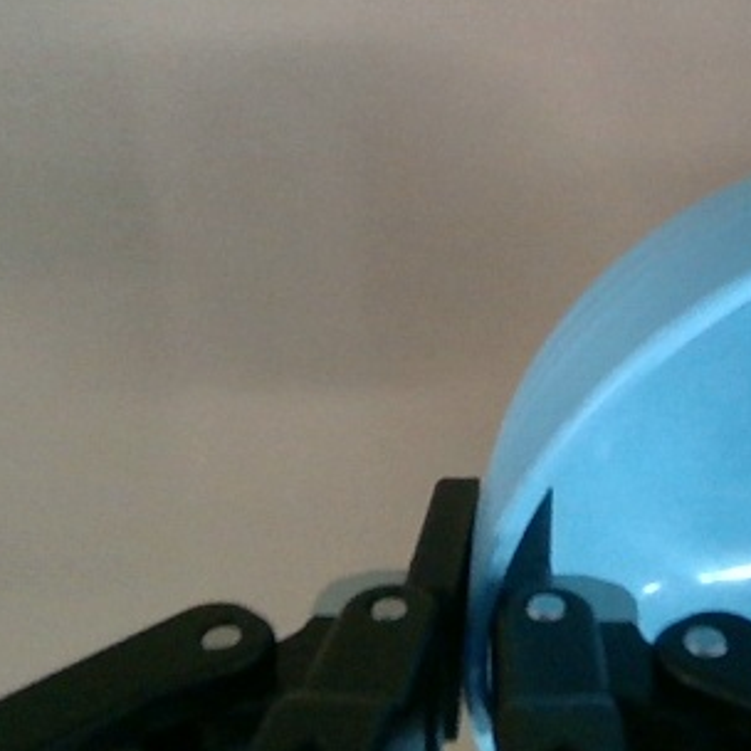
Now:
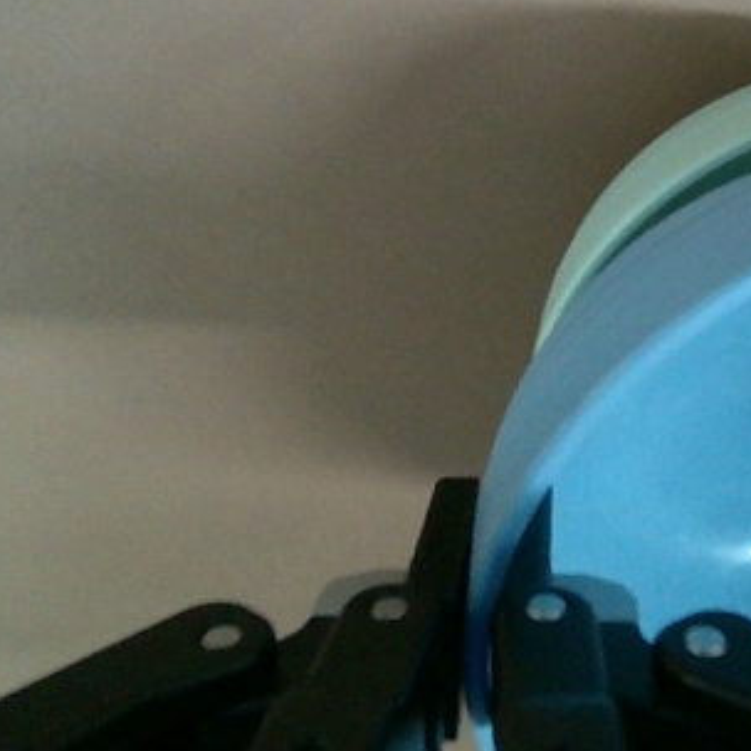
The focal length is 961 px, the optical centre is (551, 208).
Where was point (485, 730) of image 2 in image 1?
on the gripper
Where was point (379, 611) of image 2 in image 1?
on the gripper
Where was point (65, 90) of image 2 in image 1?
out of view
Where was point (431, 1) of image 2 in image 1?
out of view
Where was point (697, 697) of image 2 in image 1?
on the gripper
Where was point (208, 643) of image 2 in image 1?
on the gripper
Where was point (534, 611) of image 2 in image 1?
on the gripper
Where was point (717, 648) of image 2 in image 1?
on the gripper
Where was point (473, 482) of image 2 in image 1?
on the gripper
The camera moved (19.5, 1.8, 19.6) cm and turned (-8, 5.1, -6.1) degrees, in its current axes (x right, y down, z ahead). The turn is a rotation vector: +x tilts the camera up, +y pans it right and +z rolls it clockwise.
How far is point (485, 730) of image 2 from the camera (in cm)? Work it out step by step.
Match in image 1: it moves with the camera, so can't triangulate
Estimated depth ≈ 12.5 cm
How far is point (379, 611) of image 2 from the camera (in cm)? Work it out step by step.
Match in image 1: it moves with the camera, so can't triangulate
Estimated depth ≈ 11.7 cm
